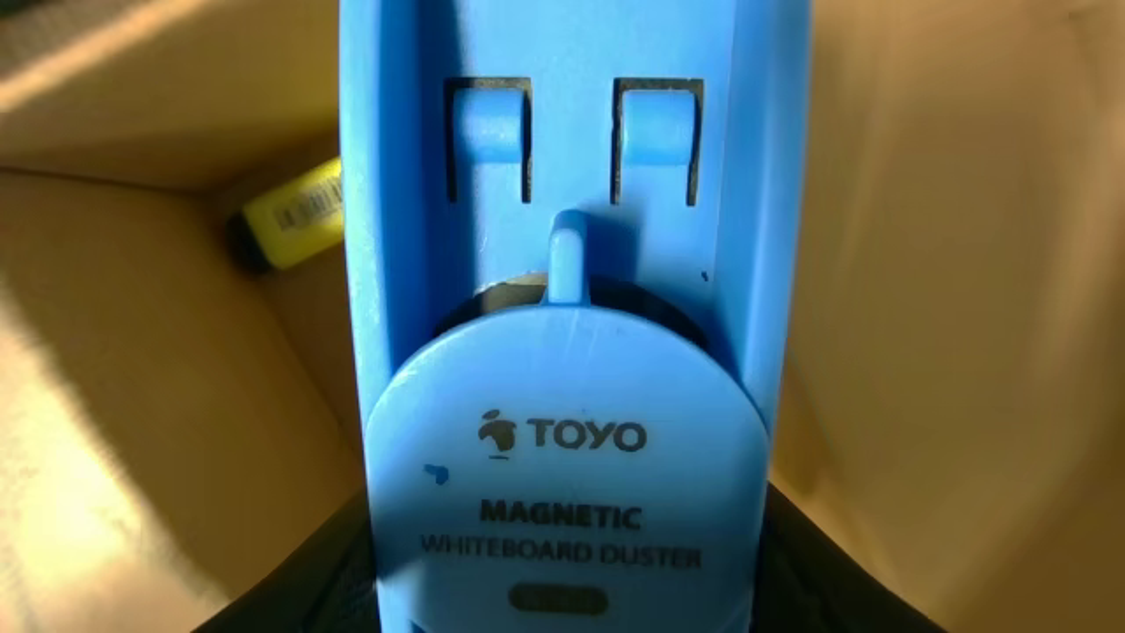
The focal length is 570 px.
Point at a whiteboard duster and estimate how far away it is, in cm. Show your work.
Pixel: (572, 352)
Edge pixels: (352, 316), (786, 316)
Size in the image = 786 - 352 = 434 px
True size ≈ 5.0 cm
Distance = focal length · true size / size in the image = 570 · 5.0 / 434 = 6.6 cm
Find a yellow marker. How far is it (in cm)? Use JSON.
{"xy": [289, 215], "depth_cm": 18.7}
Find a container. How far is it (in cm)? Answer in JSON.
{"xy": [951, 264], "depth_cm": 21.4}
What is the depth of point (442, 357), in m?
0.065
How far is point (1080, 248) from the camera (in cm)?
21.6
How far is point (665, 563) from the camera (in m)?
0.069
